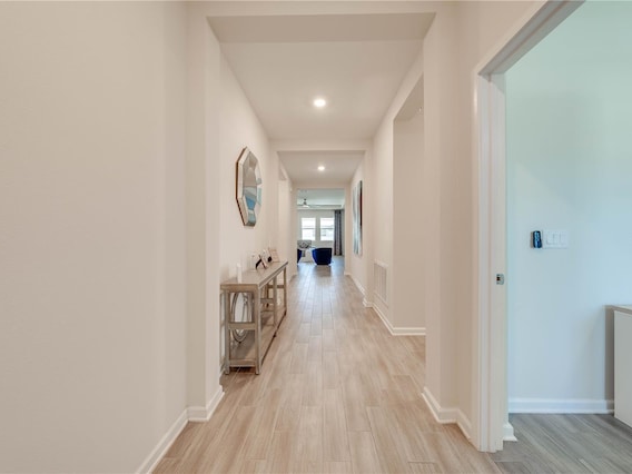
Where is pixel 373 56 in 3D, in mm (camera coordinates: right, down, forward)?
(490, -1539, 2427)

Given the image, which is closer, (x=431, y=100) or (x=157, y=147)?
(x=157, y=147)

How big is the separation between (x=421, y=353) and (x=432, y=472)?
1.47 m

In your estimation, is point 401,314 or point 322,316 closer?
point 401,314

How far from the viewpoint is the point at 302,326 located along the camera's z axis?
354 cm

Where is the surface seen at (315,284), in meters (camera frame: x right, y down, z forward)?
(-0.01, 1.09, 6.61)

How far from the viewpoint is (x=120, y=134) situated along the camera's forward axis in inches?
45.7

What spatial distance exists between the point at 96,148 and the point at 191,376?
1359mm

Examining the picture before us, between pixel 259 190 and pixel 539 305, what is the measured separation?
2.97 meters

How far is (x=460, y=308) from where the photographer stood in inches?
66.3

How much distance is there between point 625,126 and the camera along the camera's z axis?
5.97ft

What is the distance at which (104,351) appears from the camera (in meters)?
1.07

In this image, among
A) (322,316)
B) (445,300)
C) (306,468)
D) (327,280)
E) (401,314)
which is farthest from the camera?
(327,280)

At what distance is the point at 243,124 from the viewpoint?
3039 mm

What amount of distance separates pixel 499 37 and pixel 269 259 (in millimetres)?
3149

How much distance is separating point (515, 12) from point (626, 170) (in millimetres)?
1380

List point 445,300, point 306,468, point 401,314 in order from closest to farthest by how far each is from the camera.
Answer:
point 306,468, point 445,300, point 401,314

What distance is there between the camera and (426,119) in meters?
1.91

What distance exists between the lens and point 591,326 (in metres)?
1.82

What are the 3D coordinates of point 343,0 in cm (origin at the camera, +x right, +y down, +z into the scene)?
(17, -144, 174)

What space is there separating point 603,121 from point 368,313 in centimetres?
316

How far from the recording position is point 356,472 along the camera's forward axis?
4.40 feet

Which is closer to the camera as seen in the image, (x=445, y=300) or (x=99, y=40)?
(x=99, y=40)
